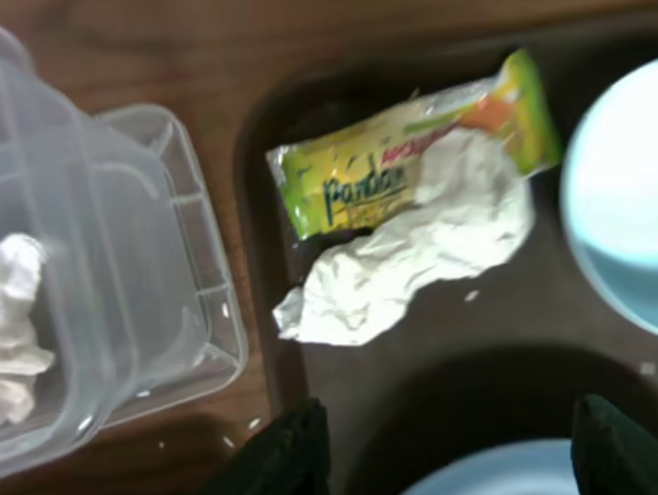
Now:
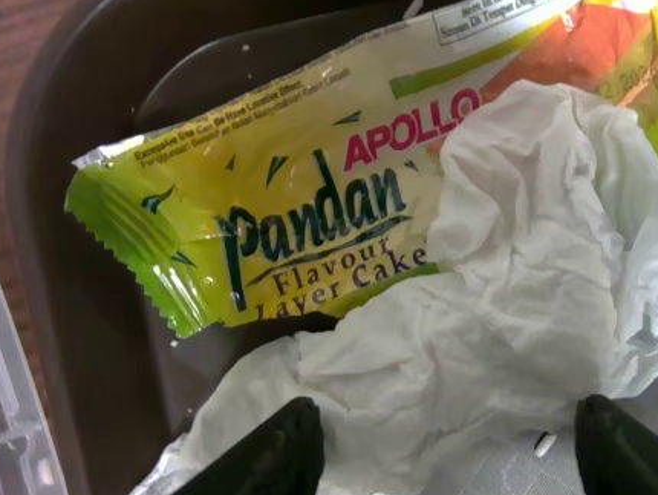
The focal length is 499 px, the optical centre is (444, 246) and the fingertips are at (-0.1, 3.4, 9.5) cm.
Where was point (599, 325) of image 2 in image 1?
[484, 230]
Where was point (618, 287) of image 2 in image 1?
[495, 214]
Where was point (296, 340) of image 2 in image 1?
[354, 240]
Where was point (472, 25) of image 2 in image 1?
[440, 102]
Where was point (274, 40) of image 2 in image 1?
[354, 104]
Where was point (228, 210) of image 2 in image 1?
[330, 179]
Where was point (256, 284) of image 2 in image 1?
[338, 214]
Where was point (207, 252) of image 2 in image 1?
[316, 198]
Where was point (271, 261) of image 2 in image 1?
[345, 204]
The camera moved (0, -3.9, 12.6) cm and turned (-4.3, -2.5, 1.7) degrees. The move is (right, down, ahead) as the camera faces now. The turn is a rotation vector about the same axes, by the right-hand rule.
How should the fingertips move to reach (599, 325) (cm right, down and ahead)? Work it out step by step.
In image 1: (484, 230)
Lens distortion: small
Without the rotation = (484, 230) rotated by (4.3, 2.5, -1.7) degrees = (505, 191)
Parallax in y = 191 − 325 = -134 px
Pixels from centre = 191 − 246 = -55 px
Depth = (focal length × move down − pixels from centre × move ahead) / parallax = (499 × (-3.9) − (-55) × 12.6) / (-134) = (-1946.1 − (-693)) / (-134) = -1253.1 / (-134) = 9.4 cm
Right of the camera = (x − centre x) × depth / focal length = (599 − 444) × 9.4 / 499 = 2.9 cm
Down from the camera = (y − centre y) × depth / focal length = (325 − 246) × 9.4 / 499 = 1.5 cm
Offset = (right, down, depth) − fingertips = (2.9, 1.5, 9.4) − (-0.1, 3.4, 9.5) = (3.0, -1.9, -0.1) cm
Between the fingers? maybe
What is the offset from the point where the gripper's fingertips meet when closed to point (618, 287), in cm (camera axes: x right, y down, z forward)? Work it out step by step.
In image 1: (495, 214)
Lens distortion: small
Without the rotation = (495, 214) rotated by (4.3, 2.5, -1.7) degrees = (516, 174)
Parallax in y = 174 − 287 = -113 px
Pixels from centre = 174 − 246 = -72 px
Depth = (focal length × move down − pixels from centre × move ahead) / parallax = (499 × (-3.9) − (-72) × 12.6) / (-113) = (-1946.1 − (-907.2)) / (-113) = -1038.9 / (-113) = 9.2 cm
Right of the camera = (x − centre x) × depth / focal length = (618 − 444) × 9.2 / 499 = 3.2 cm
Down from the camera = (y − centre y) × depth / focal length = (287 − 246) × 9.2 / 499 = 0.8 cm
Offset = (right, down, depth) − fingertips = (3.2, 0.8, 9.2) − (-0.1, 3.4, 9.5) = (3.3, -2.6, -0.3) cm
Between the fingers? no
